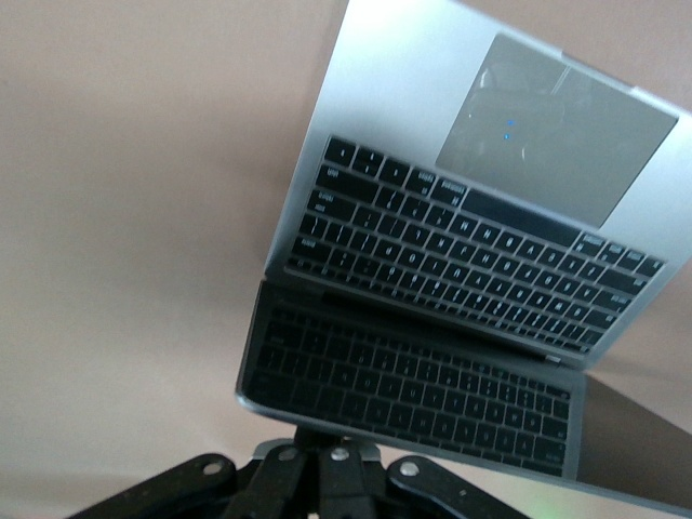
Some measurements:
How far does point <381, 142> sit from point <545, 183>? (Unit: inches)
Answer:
4.6 in
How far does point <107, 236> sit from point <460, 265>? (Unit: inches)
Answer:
10.2 in
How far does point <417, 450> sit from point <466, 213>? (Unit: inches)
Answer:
6.2 in
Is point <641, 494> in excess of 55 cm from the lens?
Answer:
no
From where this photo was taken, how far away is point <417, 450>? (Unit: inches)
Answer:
9.2 in
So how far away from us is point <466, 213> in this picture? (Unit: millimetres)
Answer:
294 mm
